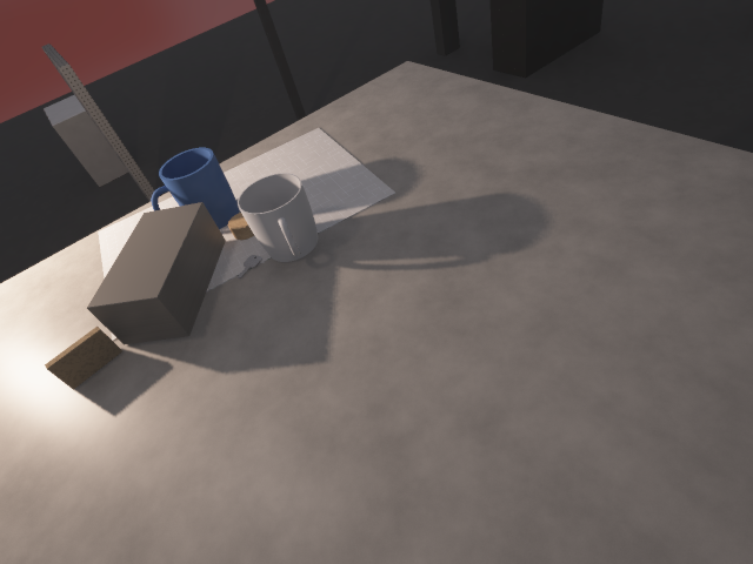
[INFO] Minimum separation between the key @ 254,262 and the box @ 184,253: 4.6 cm
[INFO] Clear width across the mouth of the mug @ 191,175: 8.3 cm
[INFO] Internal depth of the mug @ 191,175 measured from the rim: 11.0 cm
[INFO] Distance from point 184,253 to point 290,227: 15.3 cm
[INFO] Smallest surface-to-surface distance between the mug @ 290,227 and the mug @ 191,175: 10.1 cm
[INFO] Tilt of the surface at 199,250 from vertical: 0 degrees
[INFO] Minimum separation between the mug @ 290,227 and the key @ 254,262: 1.2 cm
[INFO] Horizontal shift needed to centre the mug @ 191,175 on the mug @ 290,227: 19.5 cm
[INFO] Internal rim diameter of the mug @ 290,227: 9.2 cm
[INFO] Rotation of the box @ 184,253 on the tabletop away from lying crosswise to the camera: 89 degrees
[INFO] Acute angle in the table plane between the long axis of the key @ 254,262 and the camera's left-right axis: 62 degrees
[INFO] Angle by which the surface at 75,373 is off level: 90 degrees
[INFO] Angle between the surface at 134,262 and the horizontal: 0 degrees
